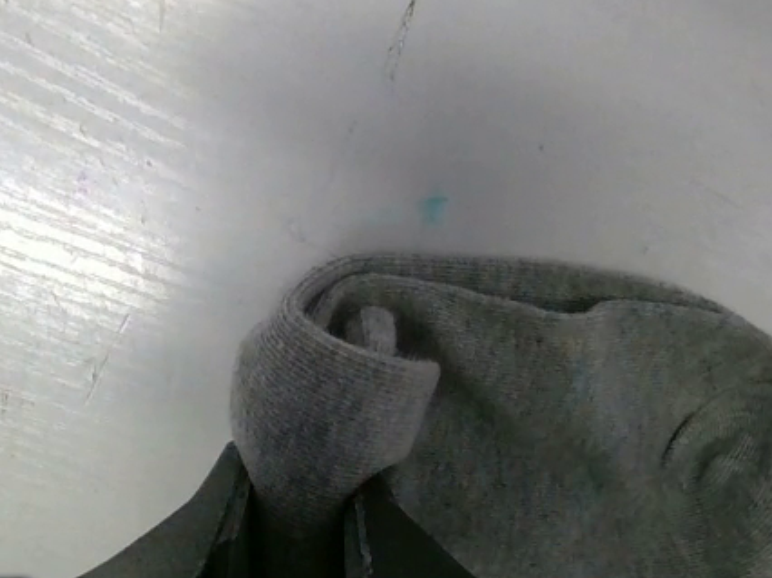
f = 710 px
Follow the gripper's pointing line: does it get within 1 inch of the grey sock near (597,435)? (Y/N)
N
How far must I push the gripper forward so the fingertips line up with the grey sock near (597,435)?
0.3 inches in the pointing direction.
